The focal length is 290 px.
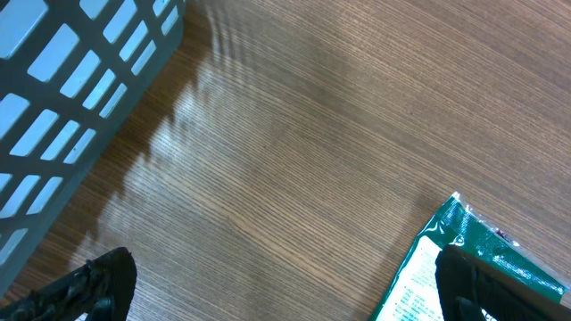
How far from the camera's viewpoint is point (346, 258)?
244mm

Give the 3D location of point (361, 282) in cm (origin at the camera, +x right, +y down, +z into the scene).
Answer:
(6.3, 10.2, 24.2)

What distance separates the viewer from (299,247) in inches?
9.53

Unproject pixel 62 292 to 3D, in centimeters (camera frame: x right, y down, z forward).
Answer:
(-5.4, 3.1, 6.9)

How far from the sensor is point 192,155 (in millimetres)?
246

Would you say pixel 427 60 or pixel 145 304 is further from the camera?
pixel 427 60

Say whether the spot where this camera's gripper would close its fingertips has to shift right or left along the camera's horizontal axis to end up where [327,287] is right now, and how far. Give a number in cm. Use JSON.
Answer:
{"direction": "right", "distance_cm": 3.5}

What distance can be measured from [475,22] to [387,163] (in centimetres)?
18.3

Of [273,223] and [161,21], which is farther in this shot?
[273,223]

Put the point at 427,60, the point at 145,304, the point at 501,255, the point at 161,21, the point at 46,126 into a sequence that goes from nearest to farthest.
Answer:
the point at 46,126 < the point at 161,21 < the point at 145,304 < the point at 501,255 < the point at 427,60

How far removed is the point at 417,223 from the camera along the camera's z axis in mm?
255

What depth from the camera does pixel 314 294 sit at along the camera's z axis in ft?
0.777

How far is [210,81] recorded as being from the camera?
25.9 centimetres

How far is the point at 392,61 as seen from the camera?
0.280 metres

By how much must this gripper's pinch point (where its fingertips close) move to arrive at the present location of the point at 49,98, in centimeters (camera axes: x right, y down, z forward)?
(-11.5, -6.4, 4.5)

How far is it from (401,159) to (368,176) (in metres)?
0.036

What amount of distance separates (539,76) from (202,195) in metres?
0.353

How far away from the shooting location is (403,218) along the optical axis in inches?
10.04

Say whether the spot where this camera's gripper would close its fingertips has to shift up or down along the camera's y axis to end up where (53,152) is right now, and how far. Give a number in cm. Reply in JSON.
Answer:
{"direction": "up", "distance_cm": 3.9}

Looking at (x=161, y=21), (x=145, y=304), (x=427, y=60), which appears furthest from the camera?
(x=427, y=60)

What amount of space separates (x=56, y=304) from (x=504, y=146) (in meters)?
0.341

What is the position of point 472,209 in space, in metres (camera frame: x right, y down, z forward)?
(0.170, 0.044, 0.263)

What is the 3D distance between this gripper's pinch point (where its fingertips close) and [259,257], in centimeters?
15.1

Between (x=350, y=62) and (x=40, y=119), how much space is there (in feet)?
0.779

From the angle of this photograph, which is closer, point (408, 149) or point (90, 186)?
point (90, 186)

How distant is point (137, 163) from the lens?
24.0 cm

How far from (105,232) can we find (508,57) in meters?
0.411
